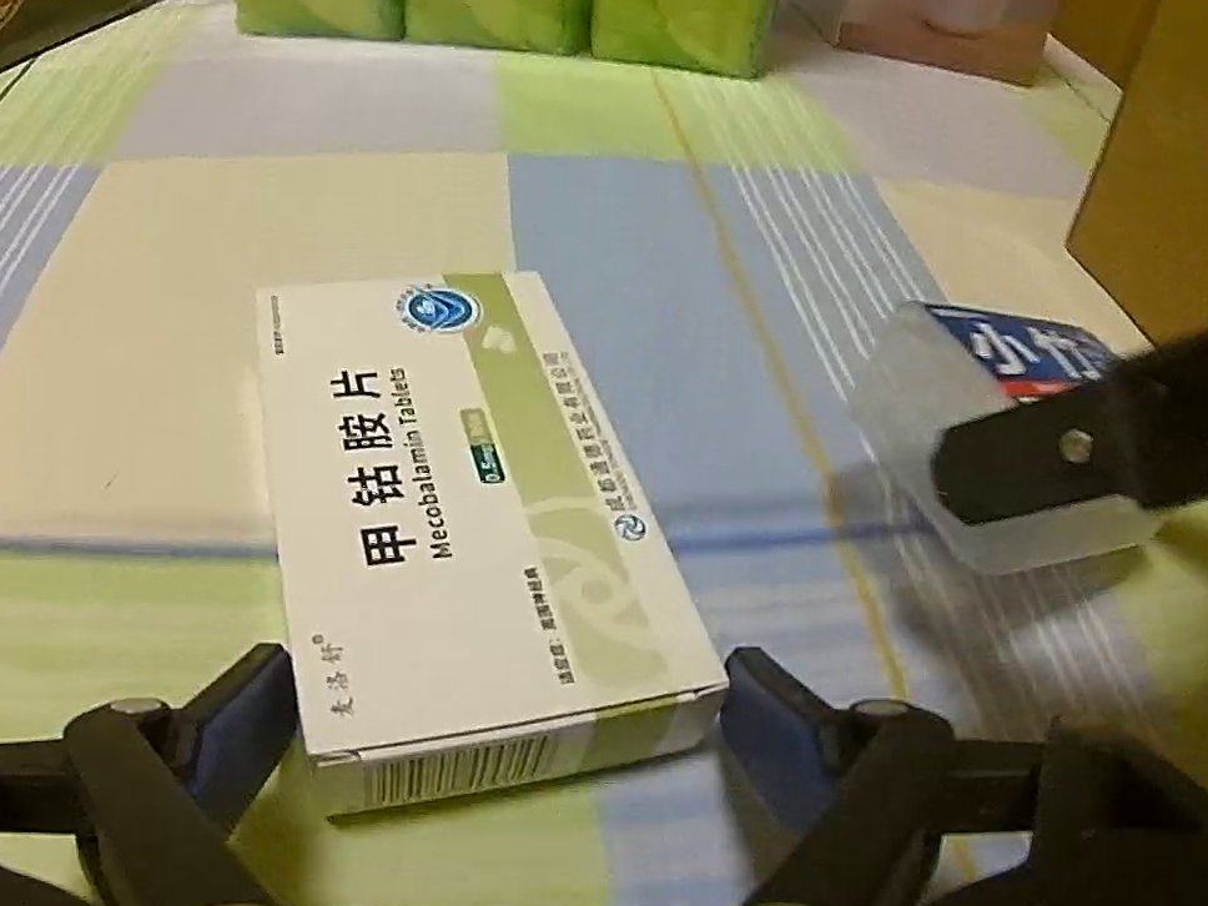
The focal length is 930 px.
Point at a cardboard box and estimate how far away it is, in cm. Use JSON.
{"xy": [492, 620], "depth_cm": 14.8}
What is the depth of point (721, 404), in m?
0.240
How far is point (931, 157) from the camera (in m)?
0.367
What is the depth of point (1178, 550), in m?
0.215
